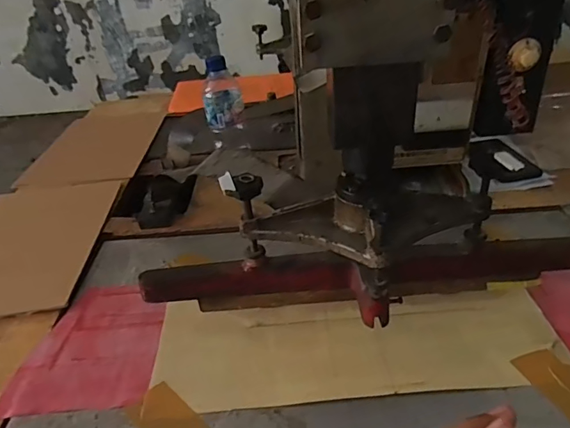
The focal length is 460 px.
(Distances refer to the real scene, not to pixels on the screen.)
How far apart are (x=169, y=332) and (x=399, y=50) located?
0.401 m

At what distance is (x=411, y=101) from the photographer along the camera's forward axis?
383 millimetres

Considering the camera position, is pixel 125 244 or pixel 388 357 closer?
pixel 388 357

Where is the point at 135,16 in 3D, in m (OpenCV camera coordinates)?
(-0.549, -0.724, 1.704)

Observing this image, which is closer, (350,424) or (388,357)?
(350,424)

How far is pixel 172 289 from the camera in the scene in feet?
1.665

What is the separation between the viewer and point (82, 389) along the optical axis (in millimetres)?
491

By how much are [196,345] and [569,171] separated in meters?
0.698

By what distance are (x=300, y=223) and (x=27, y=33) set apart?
5.758ft

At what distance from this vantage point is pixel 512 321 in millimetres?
524

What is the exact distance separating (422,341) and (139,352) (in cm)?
32.3

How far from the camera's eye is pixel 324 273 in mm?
506

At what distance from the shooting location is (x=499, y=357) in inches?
19.01

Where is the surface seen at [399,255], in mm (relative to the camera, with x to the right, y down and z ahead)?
(114, 42, 453)

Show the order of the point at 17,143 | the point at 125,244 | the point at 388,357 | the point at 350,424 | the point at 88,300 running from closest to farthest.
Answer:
the point at 350,424, the point at 388,357, the point at 88,300, the point at 125,244, the point at 17,143

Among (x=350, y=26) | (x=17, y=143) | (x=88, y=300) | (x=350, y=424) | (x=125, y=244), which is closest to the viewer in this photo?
(x=350, y=26)

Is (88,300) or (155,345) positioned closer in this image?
(155,345)

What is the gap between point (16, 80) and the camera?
1.838m

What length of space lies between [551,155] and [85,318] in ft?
2.760

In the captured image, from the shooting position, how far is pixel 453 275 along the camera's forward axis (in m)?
0.515

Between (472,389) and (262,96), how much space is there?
865 mm

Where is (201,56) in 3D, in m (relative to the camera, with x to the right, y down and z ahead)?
(-0.316, -0.596, 1.747)

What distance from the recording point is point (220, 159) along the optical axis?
601 millimetres
